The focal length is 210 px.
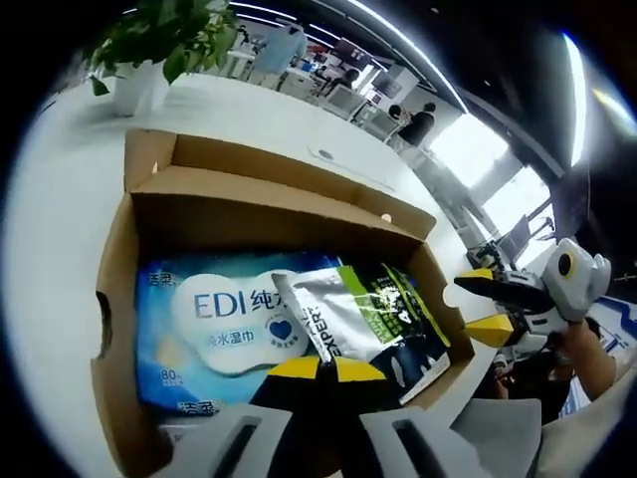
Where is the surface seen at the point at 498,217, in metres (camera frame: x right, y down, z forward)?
(3.350, -0.839, 3.075)

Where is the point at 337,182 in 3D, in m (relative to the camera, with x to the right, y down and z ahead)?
(0.015, -0.122, 0.314)

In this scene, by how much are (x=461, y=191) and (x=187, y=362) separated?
15.148ft

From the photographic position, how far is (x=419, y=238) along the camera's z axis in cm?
23.4

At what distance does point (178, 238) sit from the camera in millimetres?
116

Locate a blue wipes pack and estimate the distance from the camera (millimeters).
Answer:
[214,324], 116 millimeters

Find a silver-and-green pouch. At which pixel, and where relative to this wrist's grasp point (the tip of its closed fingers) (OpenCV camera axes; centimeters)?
[363,319], offset (2.9, -0.5, 3.0)

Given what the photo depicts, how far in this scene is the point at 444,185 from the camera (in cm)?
375.7

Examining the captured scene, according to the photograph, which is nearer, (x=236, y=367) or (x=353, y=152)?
(x=236, y=367)

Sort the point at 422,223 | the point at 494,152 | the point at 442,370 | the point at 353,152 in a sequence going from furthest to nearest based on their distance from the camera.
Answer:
the point at 494,152
the point at 353,152
the point at 422,223
the point at 442,370

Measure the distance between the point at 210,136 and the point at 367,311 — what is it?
37.0cm

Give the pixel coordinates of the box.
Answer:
(269,199)

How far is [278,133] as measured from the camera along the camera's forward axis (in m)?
0.407

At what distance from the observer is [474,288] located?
192mm

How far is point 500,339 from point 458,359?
2.61 inches

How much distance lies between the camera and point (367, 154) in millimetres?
675

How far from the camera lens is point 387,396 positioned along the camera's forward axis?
6.3cm

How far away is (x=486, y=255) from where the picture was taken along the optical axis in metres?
0.883

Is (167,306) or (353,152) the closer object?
(167,306)

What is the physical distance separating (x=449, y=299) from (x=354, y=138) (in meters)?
0.675
